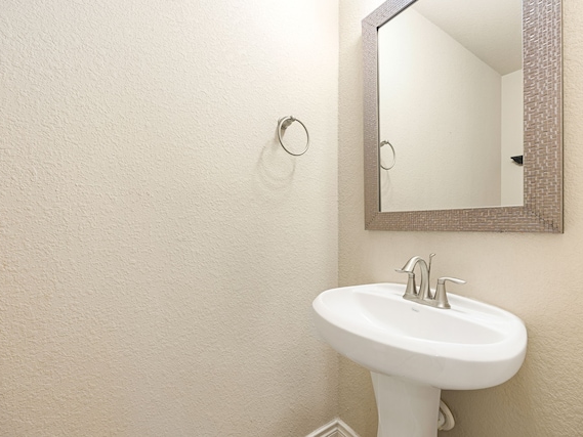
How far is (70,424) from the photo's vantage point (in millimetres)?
729

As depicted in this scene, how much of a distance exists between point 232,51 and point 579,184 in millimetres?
1075

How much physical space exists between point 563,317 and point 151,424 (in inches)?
45.3

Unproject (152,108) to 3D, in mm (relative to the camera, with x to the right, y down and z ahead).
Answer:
(-412, -325, 838)

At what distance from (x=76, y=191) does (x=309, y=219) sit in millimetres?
782

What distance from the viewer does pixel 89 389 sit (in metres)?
0.75

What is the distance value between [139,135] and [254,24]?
611mm

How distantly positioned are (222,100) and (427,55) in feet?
2.46

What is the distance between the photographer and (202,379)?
93 cm

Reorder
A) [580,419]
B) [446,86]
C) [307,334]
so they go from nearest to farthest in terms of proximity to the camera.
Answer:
[580,419] → [446,86] → [307,334]

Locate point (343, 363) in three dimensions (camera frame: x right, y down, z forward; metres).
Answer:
(0.24, 0.65, 1.24)

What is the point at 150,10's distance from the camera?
2.75ft

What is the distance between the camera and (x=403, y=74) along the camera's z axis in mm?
1052

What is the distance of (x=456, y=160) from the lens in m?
0.90

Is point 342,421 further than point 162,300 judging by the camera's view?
Yes

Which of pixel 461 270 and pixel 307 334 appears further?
pixel 307 334

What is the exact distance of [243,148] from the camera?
101 cm

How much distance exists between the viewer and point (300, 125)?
1156mm

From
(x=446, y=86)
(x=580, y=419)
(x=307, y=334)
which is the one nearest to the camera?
(x=580, y=419)

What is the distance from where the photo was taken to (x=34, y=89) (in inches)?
27.2

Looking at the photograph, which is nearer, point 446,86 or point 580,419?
point 580,419

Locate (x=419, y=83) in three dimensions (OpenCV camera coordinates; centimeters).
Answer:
(47, -49, 101)

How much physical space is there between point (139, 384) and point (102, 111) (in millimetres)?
778
